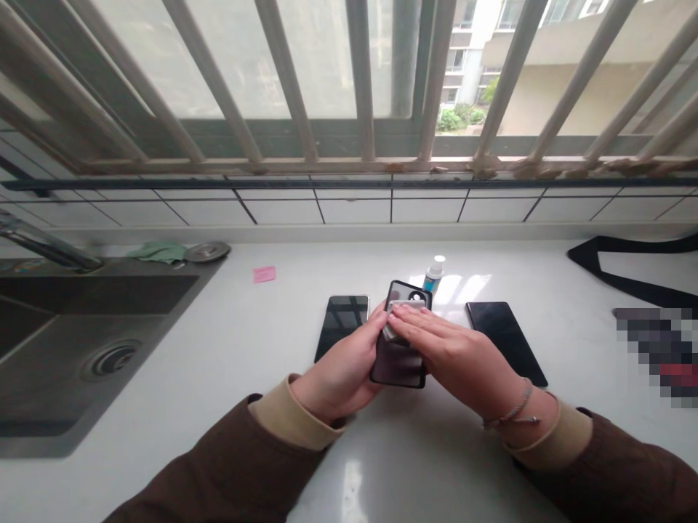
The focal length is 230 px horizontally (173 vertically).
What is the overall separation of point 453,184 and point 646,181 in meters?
0.360

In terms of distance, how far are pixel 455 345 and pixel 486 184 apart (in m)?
0.388

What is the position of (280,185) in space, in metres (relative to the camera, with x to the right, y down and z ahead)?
(-0.123, -0.190, 0.462)

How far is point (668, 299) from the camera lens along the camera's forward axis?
1.089 ft

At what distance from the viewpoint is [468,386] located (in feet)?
0.676

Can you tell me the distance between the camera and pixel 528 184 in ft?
1.296

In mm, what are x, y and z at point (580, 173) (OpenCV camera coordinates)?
(415, -212, 360)

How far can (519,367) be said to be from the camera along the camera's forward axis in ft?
0.938

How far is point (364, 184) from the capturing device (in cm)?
43.8

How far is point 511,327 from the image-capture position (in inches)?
12.94

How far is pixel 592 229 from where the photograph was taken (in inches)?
17.48

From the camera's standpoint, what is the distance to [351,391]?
228 millimetres

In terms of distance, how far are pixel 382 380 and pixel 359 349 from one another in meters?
0.065

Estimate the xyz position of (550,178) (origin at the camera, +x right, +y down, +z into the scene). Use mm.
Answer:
(367, -204, 373)

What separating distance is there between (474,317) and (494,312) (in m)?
0.036

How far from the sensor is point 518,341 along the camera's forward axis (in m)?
0.311

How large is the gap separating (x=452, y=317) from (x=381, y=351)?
175 mm

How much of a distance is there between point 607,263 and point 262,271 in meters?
0.678
